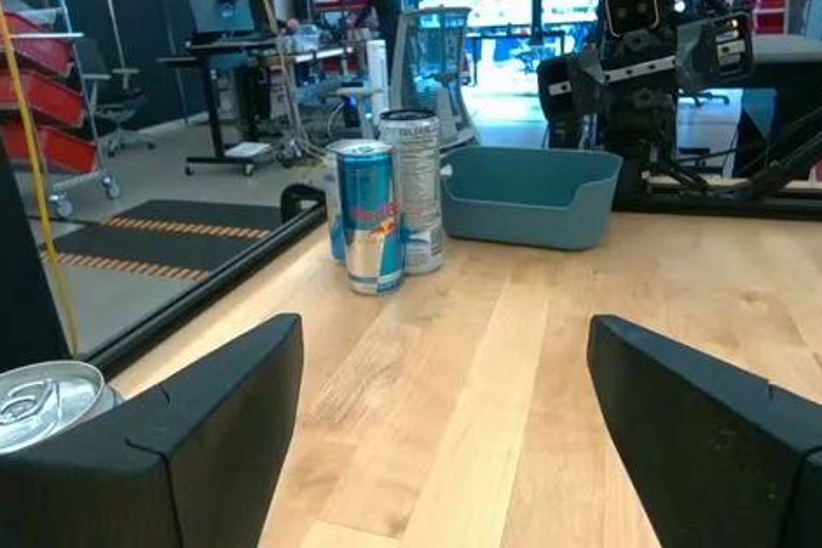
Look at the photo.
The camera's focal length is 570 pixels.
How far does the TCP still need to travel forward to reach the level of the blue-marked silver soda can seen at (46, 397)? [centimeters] 7.5 centimetres.
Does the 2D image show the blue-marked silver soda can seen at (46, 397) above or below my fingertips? Below.
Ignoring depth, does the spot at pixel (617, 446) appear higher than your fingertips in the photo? No.
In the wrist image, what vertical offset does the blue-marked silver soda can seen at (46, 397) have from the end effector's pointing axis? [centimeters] Down 6.8 centimetres.
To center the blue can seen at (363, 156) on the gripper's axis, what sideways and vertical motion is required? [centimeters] Left 5.1 centimetres, down 5.1 centimetres.
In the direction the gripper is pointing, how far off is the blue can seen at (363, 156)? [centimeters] 42.3 centimetres.
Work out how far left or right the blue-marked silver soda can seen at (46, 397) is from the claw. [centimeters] Left 14.2 centimetres.
